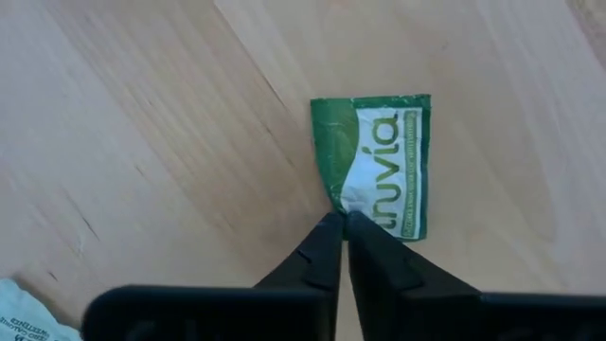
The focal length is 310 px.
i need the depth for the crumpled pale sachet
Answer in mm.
103 millimetres.
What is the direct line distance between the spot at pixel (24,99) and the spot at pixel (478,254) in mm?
155 millimetres.
